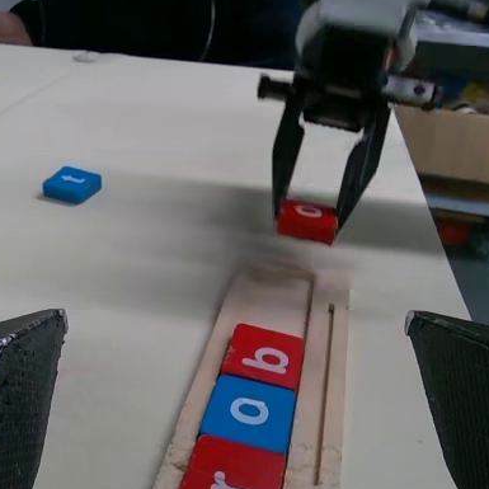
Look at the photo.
Prompt: Where in 3D space is the blue tile, relative to the camera? Use the camera axes x right, y down, z forward and give the answer in millimetres.
Response: (22, 46, 188)

